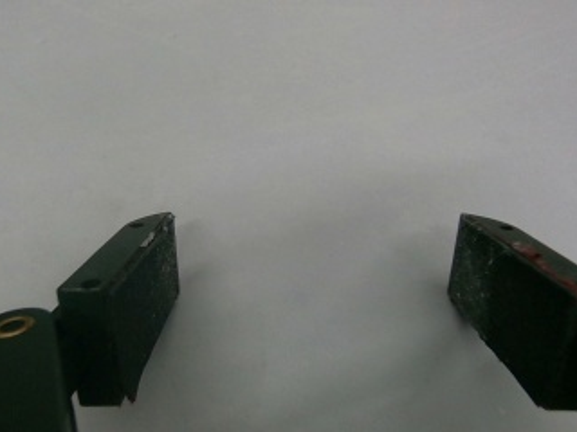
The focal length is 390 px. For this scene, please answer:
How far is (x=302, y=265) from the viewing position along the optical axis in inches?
4.42

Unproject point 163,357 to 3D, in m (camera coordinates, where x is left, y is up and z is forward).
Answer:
(0.032, -0.037, 0.100)

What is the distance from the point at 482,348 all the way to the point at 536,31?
138 mm

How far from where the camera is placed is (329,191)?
12.4cm

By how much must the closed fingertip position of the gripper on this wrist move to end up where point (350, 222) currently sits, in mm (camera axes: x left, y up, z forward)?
(-12, 5, 6)

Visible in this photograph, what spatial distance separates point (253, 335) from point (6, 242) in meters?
0.08

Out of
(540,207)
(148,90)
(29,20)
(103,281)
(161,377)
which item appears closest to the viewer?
(103,281)

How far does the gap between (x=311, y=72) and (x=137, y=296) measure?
11.2 centimetres

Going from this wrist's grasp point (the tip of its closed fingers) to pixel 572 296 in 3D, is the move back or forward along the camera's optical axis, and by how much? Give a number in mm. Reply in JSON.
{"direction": "back", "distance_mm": 53}

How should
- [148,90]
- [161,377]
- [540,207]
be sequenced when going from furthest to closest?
[148,90] → [540,207] → [161,377]

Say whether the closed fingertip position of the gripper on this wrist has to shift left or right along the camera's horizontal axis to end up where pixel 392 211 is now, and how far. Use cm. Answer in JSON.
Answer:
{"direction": "right", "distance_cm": 2.5}

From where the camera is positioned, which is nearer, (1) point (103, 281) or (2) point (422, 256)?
(1) point (103, 281)

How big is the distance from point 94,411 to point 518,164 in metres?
0.14

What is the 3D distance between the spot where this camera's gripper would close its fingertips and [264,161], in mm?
33

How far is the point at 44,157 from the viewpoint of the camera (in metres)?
0.13

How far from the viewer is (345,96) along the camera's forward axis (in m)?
0.14

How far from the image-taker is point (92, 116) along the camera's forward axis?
0.14 m

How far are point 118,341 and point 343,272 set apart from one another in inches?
2.56

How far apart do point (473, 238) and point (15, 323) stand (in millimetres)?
86

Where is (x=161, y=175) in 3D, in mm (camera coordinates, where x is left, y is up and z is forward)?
(42, 13, 127)

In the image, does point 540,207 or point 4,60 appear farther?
point 4,60

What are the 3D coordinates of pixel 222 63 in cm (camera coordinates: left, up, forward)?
(2.6, 6.0, 15.3)

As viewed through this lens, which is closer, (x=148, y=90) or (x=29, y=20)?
(x=148, y=90)

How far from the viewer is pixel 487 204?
0.12 meters

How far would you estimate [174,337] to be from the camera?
0.10 metres

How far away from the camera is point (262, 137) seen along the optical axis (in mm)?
135

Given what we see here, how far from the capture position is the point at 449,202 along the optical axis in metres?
0.12
